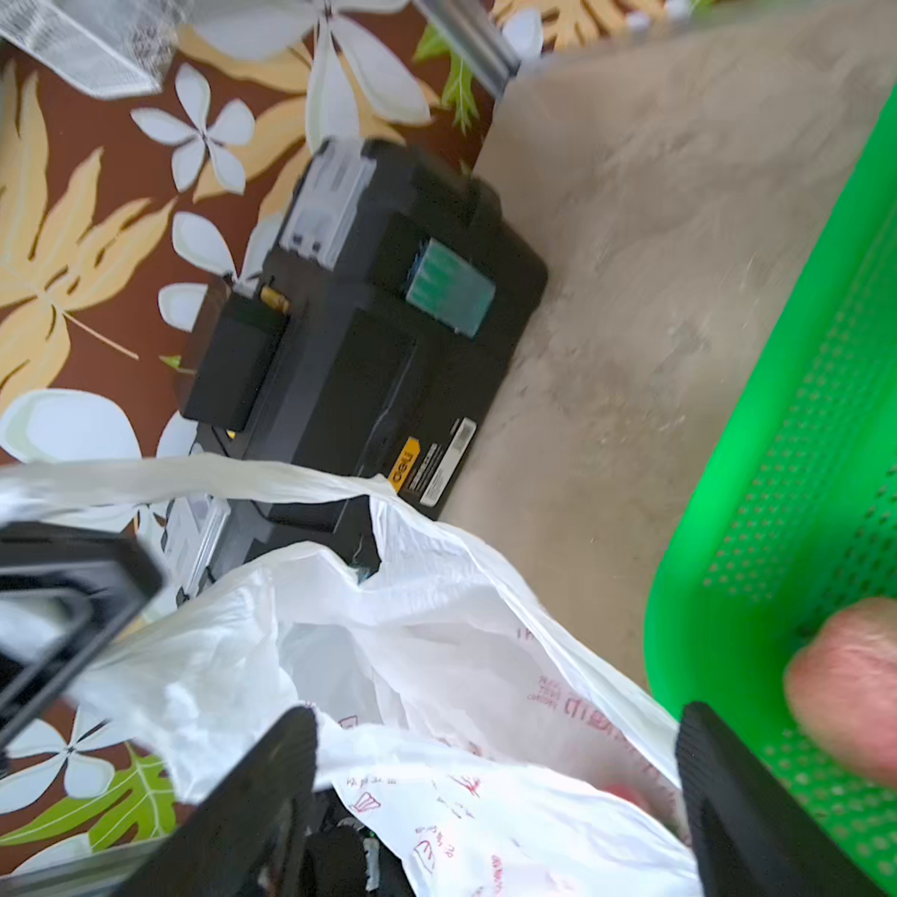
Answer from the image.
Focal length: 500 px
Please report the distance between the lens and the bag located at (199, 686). 14.7 centimetres
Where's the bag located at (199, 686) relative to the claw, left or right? Left
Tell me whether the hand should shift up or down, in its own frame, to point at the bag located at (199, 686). Down
